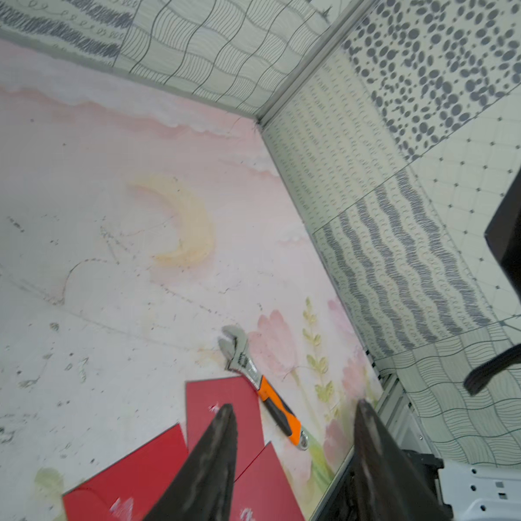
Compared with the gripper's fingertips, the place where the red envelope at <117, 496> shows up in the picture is lower.
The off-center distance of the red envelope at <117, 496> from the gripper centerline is 16cm left.
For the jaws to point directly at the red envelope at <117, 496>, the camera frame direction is down.
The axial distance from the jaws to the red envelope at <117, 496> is 8cm.
